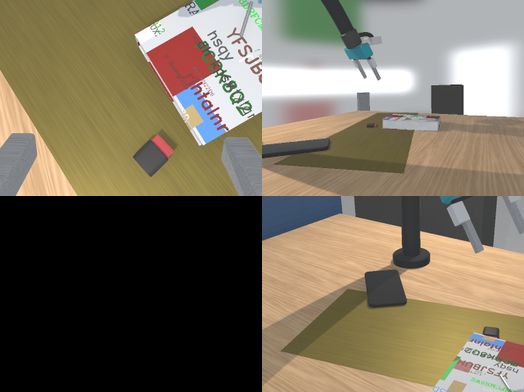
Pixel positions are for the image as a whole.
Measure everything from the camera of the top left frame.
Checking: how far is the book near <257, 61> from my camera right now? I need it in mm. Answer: 252 mm
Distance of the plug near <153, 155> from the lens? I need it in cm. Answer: 27.0 cm
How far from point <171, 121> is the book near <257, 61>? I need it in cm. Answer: 10.2 cm
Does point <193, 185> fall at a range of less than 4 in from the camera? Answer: No
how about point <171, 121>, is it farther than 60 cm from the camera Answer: No
